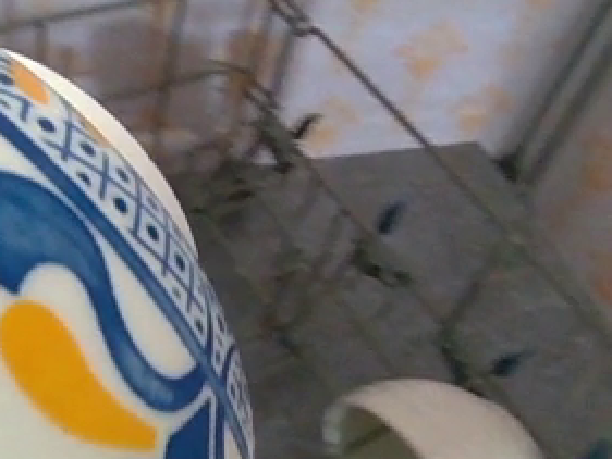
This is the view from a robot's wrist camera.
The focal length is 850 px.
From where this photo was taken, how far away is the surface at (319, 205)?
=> The surface at (319, 205) lies at roughly 64 centimetres from the camera.
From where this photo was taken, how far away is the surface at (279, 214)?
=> The surface at (279, 214) lies at roughly 63 centimetres from the camera.
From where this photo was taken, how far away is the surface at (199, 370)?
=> The surface at (199, 370) lies at roughly 7 centimetres from the camera.
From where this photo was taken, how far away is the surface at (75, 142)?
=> The surface at (75, 142) lies at roughly 7 centimetres from the camera.
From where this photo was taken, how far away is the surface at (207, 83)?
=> The surface at (207, 83) lies at roughly 58 centimetres from the camera.
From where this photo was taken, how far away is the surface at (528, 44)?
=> The surface at (528, 44) lies at roughly 68 centimetres from the camera.
